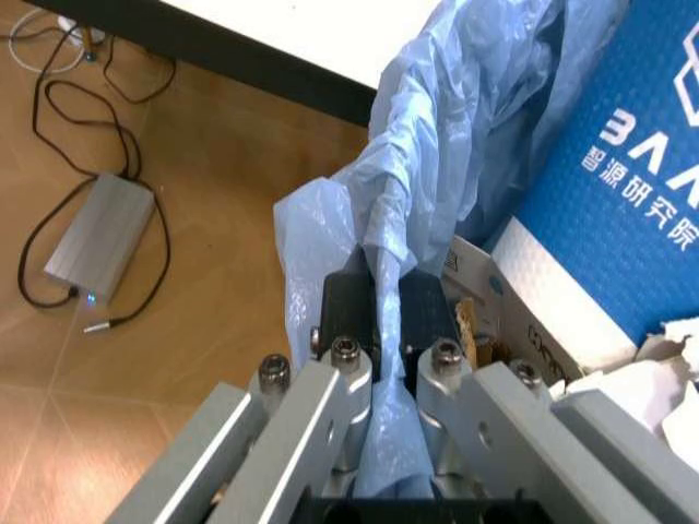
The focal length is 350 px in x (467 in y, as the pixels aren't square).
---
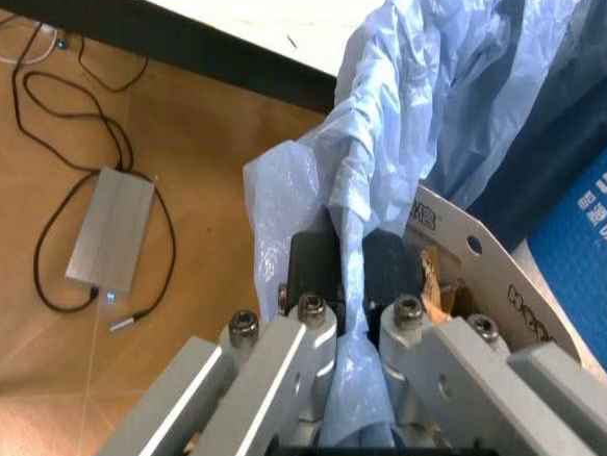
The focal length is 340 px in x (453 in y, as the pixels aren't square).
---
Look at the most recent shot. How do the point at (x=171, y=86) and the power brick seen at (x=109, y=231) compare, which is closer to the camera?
power brick seen at (x=109, y=231)
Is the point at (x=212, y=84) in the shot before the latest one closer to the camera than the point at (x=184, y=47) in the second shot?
No.
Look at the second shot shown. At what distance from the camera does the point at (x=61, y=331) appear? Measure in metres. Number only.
0.740
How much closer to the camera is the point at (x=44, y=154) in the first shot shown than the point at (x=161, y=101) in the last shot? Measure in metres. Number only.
0.195
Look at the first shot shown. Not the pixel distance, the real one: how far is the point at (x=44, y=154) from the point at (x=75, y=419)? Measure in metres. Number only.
0.542
